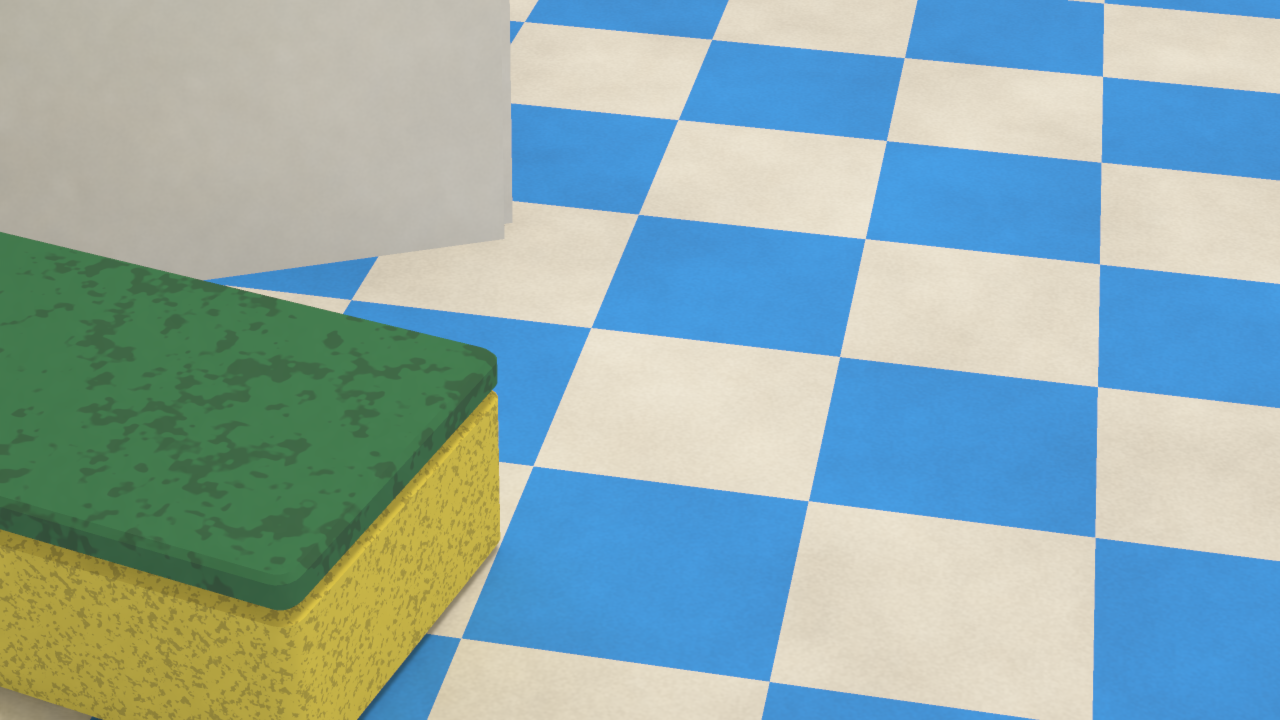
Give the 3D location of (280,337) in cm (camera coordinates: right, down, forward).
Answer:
(-5.6, -0.4, 33.1)

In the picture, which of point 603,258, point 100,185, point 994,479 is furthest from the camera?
point 603,258

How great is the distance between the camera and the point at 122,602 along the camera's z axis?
11.52 inches

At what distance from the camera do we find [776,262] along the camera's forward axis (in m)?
0.43

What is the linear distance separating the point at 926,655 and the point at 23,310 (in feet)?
0.50

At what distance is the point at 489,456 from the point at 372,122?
0.11 meters

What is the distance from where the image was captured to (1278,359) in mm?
403

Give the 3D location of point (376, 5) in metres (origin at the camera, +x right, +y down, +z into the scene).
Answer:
(-0.050, -0.067, 0.403)

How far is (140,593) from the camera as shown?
29.0 centimetres

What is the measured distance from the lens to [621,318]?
41.1cm

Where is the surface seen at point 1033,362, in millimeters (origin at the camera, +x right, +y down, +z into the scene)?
(74, 0, 401)

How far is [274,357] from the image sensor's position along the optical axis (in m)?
0.33

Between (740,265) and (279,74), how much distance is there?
0.10m

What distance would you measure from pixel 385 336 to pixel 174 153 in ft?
0.31

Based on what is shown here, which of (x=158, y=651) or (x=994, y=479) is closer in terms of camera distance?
(x=158, y=651)

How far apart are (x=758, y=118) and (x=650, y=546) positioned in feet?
0.55

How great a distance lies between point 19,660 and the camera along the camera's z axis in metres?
0.31

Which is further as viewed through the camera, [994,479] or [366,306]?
[366,306]

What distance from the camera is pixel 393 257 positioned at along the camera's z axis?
1.412ft

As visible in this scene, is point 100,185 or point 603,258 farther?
point 603,258

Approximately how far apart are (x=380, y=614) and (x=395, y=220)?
0.14 meters

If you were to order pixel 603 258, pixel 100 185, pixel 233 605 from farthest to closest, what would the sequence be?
pixel 603 258 → pixel 100 185 → pixel 233 605

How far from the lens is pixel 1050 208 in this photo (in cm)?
45.5
